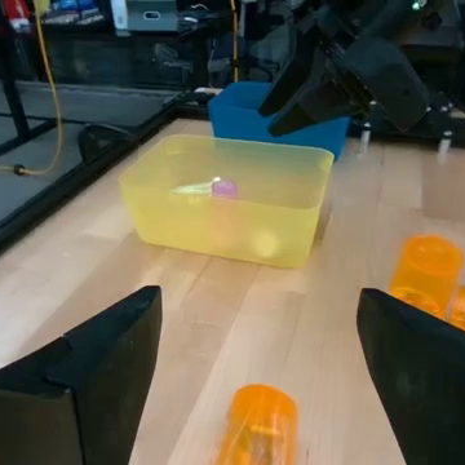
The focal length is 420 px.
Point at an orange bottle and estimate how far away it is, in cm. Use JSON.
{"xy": [253, 421], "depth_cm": 23.3}
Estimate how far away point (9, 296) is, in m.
0.374
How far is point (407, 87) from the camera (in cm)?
27.1
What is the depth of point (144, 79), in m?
3.458
